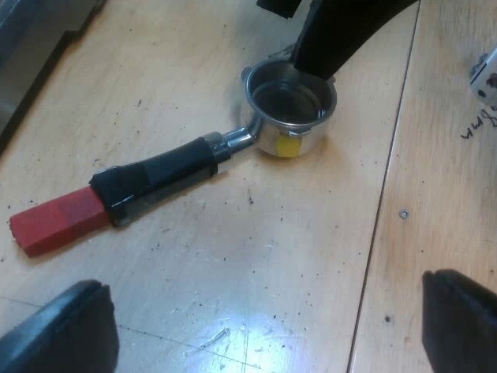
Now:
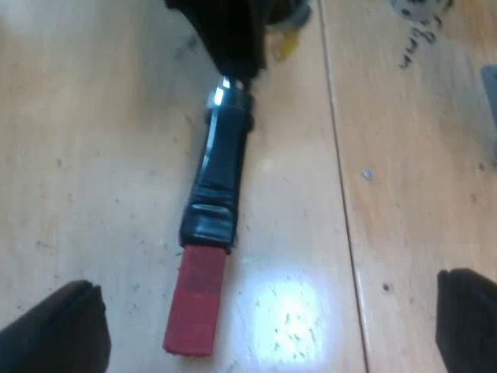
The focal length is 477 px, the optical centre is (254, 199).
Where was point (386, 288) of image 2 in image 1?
[387, 319]
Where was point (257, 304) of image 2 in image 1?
[265, 288]
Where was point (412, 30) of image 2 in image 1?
[482, 111]
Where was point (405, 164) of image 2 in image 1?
[440, 219]
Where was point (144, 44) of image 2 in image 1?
[247, 35]
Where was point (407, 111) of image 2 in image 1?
[456, 175]
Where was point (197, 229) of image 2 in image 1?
moved
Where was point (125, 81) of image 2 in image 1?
[219, 58]
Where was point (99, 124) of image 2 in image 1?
[184, 85]
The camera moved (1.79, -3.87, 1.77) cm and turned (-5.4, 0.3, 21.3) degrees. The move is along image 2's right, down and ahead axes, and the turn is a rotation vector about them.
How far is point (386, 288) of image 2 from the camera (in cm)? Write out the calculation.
Same point in image 1: (387, 319)
Lens distortion: small
Without the rotation = (387, 319) rotated by (5.4, -0.3, -21.3) degrees = (408, 218)
Parallax in y = 218 - 288 = -70 px
Pixels from centre = 218 - 199 = 19 px
Depth = (focal length * move down - pixels from centre * move ahead) / parallax = (477 * (-3.87) - 19 * 1.77) / (-70) = (-1845.99 - 33.63) / (-70) = -1879.62 / (-70) = 26.9 cm
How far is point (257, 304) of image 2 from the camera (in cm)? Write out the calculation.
Same point in image 1: (265, 288)
Lens distortion: small
Without the rotation = (265, 288) rotated by (5.4, -0.3, -21.3) degrees = (285, 234)
Parallax in y = 234 - 304 = -70 px
Pixels from centre = 234 - 199 = 35 px
Depth = (focal length * move down - pixels from centre * move ahead) / parallax = (477 * (-3.87) - 35 * 1.77) / (-70) = (-1845.99 - 61.95) / (-70) = -1907.94 / (-70) = 27.3 cm
